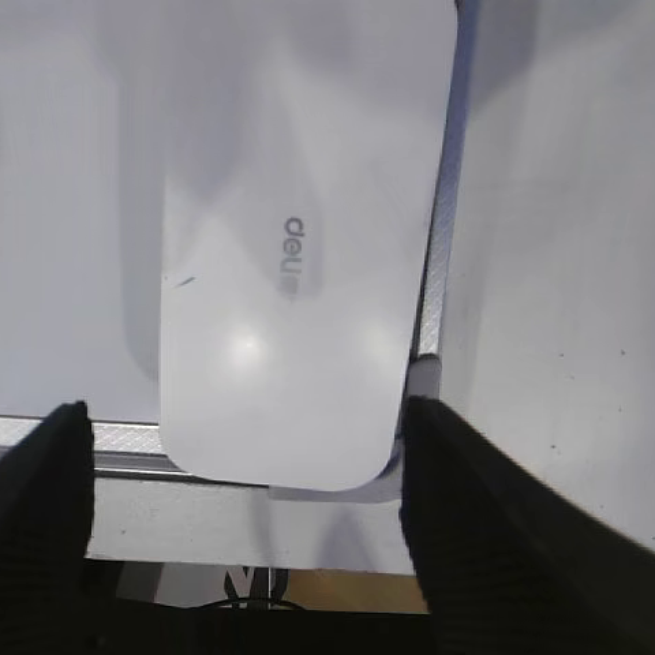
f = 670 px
1. What is the remaining forward travel for the fingers to reach the eraser @ 302,261? Roughly is fine.
4 cm forward.
2. Before grasping the eraser @ 302,261, what lateral and vertical alignment move is needed? Roughly is fine.
The offset is 1 cm to the right and 2 cm up.
